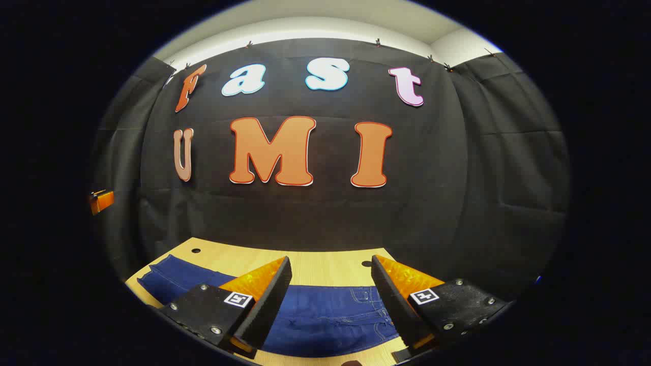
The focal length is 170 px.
spatial distance the spot at pixel (321, 208) to the wooden table at pixel (325, 264): 287 mm.
the spot at pixel (397, 151) distance from viewpoint: 706 mm.
measured distance the spot at pixel (282, 120) to the spot at pixel (196, 214): 725 mm.
the spot at pixel (240, 242) depth from viewpoint: 718 mm.
the wooden table at pixel (325, 264) range from camera: 649 mm.
lens-to-spot at pixel (356, 253) distance: 744 mm.
